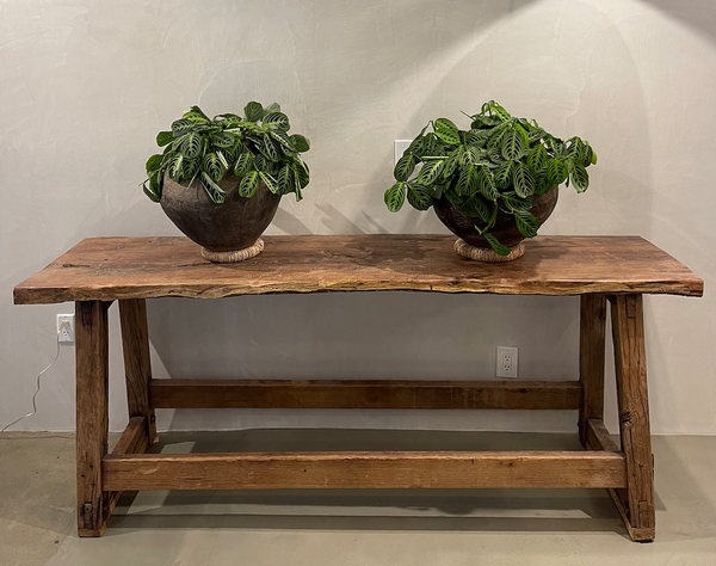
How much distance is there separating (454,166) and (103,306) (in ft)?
3.15

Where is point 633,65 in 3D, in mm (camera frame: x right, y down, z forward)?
(801, -634, 2074)

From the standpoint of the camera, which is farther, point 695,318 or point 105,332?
point 695,318

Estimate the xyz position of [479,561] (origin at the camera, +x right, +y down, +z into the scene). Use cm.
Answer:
(30, 69, 177)

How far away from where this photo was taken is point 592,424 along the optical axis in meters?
2.18

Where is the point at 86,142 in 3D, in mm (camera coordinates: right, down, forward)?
(-836, -432, 2195)

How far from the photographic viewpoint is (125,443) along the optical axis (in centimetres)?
211

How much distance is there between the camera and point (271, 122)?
188cm

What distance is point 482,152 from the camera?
5.74 feet

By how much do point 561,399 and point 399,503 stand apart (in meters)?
0.62

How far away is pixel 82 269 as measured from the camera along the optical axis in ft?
6.07

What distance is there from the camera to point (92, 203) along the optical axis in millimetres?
2248

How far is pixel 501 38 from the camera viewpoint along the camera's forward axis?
2.07m

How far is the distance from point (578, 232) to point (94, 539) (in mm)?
1641

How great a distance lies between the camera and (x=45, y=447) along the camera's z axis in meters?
2.34

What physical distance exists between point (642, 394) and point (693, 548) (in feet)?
1.35

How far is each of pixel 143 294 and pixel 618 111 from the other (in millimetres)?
1447

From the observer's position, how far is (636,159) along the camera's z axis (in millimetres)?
2141

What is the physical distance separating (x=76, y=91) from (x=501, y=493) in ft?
5.71

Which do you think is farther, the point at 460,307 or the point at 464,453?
the point at 460,307
